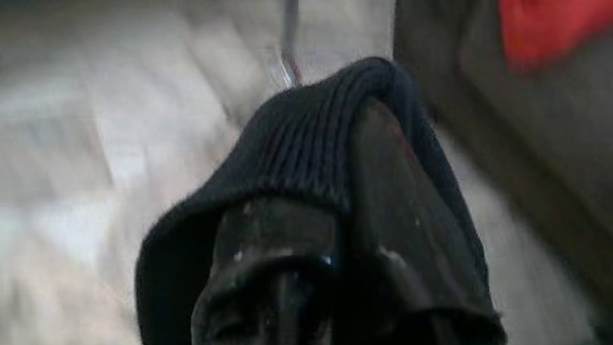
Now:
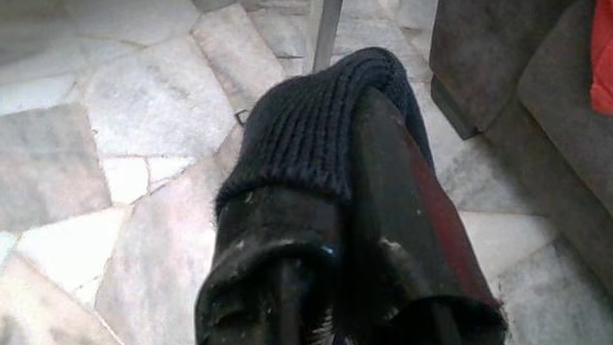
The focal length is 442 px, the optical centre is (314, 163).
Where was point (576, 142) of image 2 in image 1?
[505, 95]
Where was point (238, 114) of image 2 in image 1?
[226, 108]
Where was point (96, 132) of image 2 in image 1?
[97, 123]
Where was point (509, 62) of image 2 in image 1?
[451, 42]
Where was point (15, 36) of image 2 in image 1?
[25, 46]
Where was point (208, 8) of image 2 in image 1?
[199, 21]
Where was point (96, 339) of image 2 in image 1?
[97, 298]
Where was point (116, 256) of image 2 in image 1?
[117, 227]
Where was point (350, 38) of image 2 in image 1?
[324, 43]
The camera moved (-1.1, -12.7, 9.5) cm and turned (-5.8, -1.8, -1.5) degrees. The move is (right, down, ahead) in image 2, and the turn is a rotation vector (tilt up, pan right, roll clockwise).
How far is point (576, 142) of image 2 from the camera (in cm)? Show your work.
Match in image 1: (505, 95)
Lens distortion: small
Without the rotation = (505, 95) rotated by (5.8, 1.8, 1.5) degrees = (528, 52)
Parallax in y = 52 - 142 = -90 px
Pixels from centre = 52 - 163 = -111 px
Depth = (focal length * move down - pixels from centre * move ahead) / parallax = (442 * (-12.7) - (-111) * 9.5) / (-90) = (-5613.4 - (-1054.5)) / (-90) = -4558.9 / (-90) = 50.7 cm
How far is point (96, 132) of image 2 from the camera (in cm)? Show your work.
Match in image 1: (97, 123)
Lens distortion: small
Without the rotation = (97, 123) rotated by (5.8, 1.8, 1.5) degrees = (113, 73)
Parallax in y = 73 - 132 = -59 px
Pixels from centre = 73 - 163 = -90 px
Depth = (focal length * move down - pixels from centre * move ahead) / parallax = (442 * (-12.7) - (-90) * 9.5) / (-59) = (-5613.4 - (-855)) / (-59) = -4758.4 / (-59) = 80.7 cm
